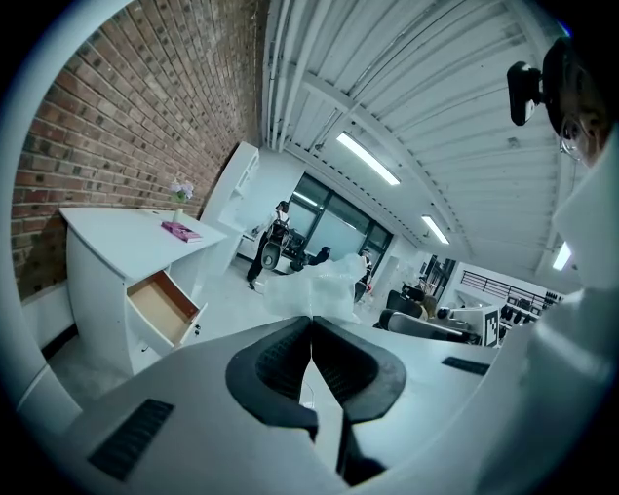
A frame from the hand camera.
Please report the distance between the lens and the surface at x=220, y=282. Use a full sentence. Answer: Looking through the camera, the surface at x=220, y=282 is about 198.9 cm away.
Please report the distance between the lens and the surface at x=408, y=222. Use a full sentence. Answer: Looking through the camera, the surface at x=408, y=222 is about 409.0 cm away.
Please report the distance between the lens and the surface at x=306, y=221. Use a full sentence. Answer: Looking through the camera, the surface at x=306, y=221 is about 405.3 cm away.
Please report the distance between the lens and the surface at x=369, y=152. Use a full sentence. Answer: Looking through the camera, the surface at x=369, y=152 is about 184.6 cm away.
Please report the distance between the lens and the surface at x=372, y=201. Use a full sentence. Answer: Looking through the camera, the surface at x=372, y=201 is about 401.9 cm away.
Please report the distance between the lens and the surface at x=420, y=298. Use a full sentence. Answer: Looking through the camera, the surface at x=420, y=298 is about 145.9 cm away.
